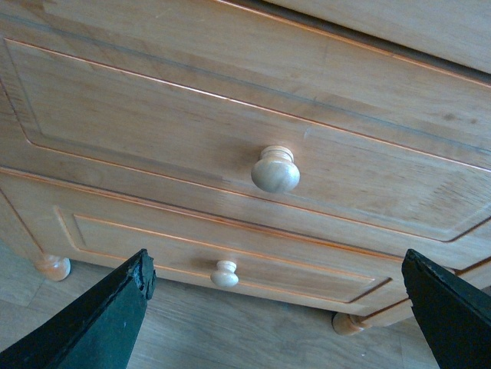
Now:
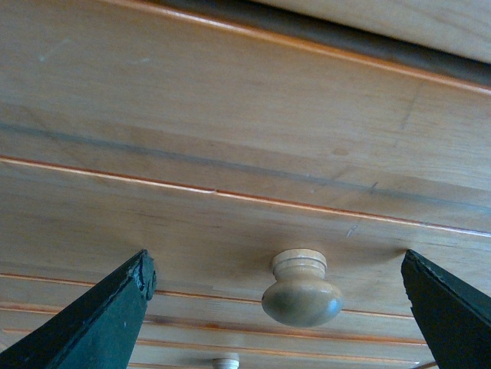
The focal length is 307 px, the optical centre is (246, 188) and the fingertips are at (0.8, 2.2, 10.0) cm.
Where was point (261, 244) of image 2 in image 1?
[253, 140]
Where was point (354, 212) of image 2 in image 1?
[306, 119]
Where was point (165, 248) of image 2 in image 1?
[196, 140]
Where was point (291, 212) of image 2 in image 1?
[271, 116]
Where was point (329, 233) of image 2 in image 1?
[294, 134]
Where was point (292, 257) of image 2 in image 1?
[272, 149]
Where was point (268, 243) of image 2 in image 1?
[258, 139]
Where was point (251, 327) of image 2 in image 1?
[247, 223]
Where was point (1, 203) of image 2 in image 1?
[107, 98]
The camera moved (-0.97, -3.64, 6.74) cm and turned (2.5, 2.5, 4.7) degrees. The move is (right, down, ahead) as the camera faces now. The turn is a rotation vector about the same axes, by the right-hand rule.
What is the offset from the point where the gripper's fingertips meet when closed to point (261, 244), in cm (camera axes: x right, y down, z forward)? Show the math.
In image 1: (253, 140)
Lens distortion: small
Corrected for the turn = (253, 140) rotated by (-2.5, -2.5, -4.7) degrees = (236, 154)
Shift in y = 154 - 244 = -90 px
Pixels from centre = 154 - 188 = -34 px
Depth = (focal length * move down - pixels from centre * move ahead) / shift = (307 * (-3.64) - (-34) * 6.74) / (-90) = (-1117.48 - (-229.16)) / (-90) = -888.32 / (-90) = 9.9 cm
Right of the camera = (x - centre x) * depth / focal length = (261 - 246) * 9.9 / 307 = 0.5 cm
Down from the camera = (y - centre y) * depth / focal length = (244 - 188) * 9.9 / 307 = 1.8 cm
From the fingertips = (right, down, depth) - fingertips = (0.5, 1.8, 9.9) - (0.8, 2.2, 10.0) = (-0.3, -0.4, -0.1) cm
Between the fingers? yes
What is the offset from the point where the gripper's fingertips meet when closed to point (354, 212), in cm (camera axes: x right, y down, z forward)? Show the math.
In image 1: (306, 119)
Lens distortion: small
Corrected for the turn = (306, 119) rotated by (-2.5, -2.5, -4.7) degrees = (287, 129)
Shift in y = 129 - 212 = -83 px
Pixels from centre = 129 - 188 = -59 px
Depth = (focal length * move down - pixels from centre * move ahead) / shift = (307 * (-3.64) - (-59) * 6.74) / (-83) = (-1117.48 - (-397.66)) / (-83) = -719.82 / (-83) = 8.7 cm
Right of the camera = (x - centre x) * depth / focal length = (354 - 246) * 8.7 / 307 = 3.1 cm
Down from the camera = (y - centre y) * depth / focal length = (212 - 188) * 8.7 / 307 = 0.7 cm
From the fingertips = (right, down, depth) - fingertips = (3.1, 0.7, 8.7) - (0.8, 2.2, 10.0) = (2.3, -1.5, -1.3) cm
Between the fingers? no
